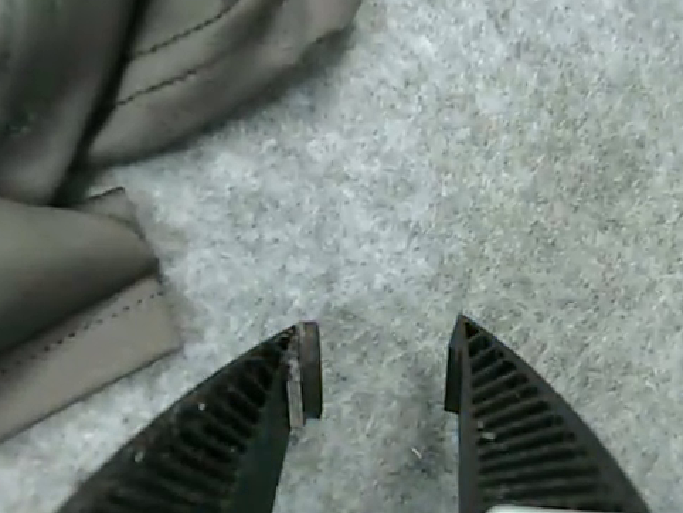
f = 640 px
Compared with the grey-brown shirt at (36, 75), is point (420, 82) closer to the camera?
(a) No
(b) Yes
(a) No
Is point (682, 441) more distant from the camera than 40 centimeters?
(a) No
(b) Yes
(a) No
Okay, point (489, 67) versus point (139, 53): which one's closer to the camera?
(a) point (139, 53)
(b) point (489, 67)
(a) point (139, 53)
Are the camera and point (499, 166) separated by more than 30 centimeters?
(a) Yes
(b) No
(b) No
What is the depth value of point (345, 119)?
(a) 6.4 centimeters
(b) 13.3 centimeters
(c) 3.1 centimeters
(b) 13.3 centimeters
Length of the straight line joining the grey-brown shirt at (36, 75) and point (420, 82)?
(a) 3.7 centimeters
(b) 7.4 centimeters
(b) 7.4 centimeters
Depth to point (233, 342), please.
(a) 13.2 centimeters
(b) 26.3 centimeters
(a) 13.2 centimeters
